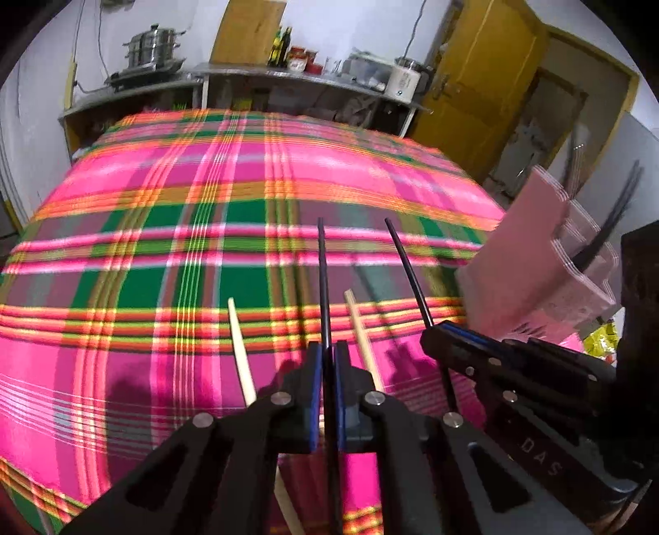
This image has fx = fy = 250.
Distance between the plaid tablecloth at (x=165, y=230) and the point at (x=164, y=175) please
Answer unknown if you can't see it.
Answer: 9.4 centimetres
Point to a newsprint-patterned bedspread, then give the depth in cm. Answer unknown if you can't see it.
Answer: unknown
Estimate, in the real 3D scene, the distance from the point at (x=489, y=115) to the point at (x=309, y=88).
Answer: 120.6 centimetres
